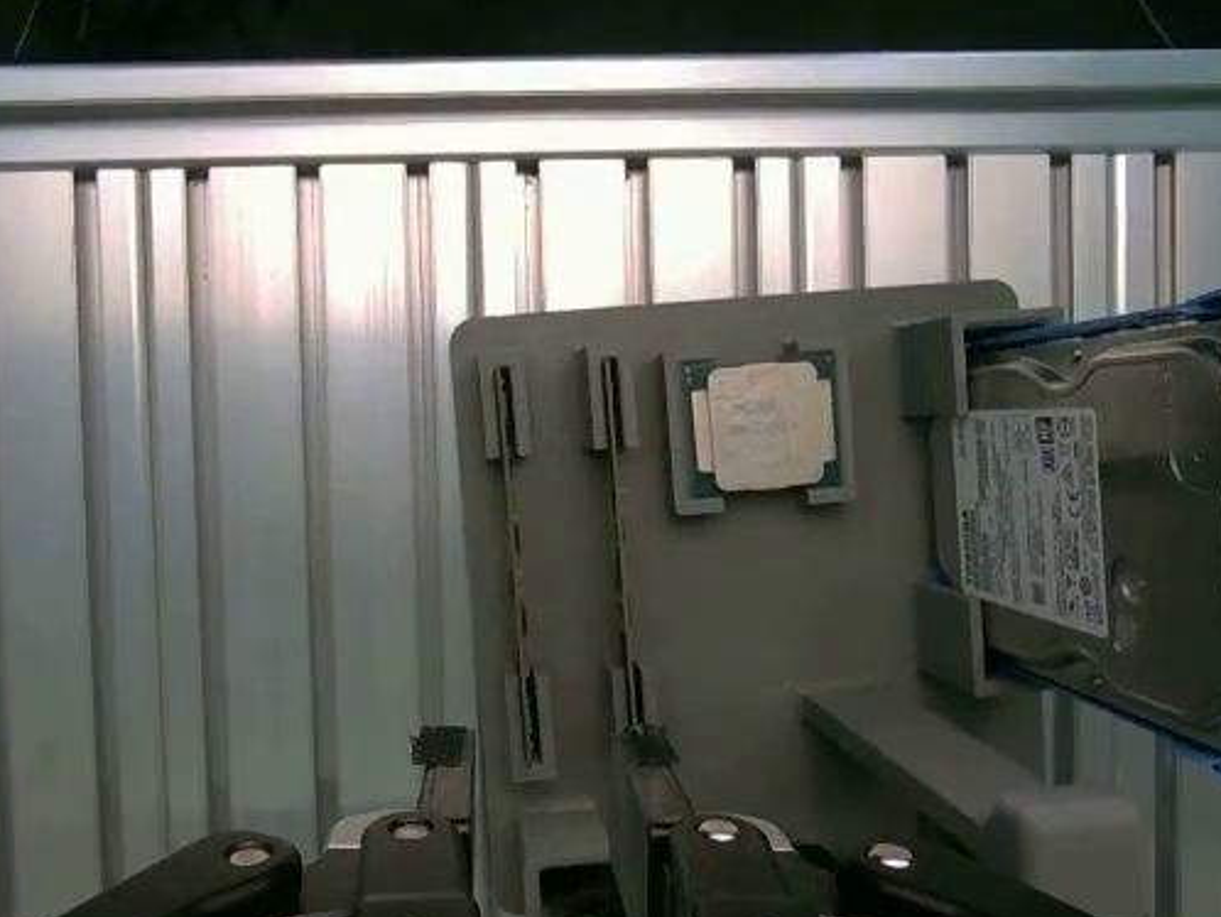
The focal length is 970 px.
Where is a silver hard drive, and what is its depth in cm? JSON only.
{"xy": [1180, 403], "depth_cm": 22.3}
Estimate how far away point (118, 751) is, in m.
0.350
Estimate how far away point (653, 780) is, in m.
0.126
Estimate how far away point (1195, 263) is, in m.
0.359
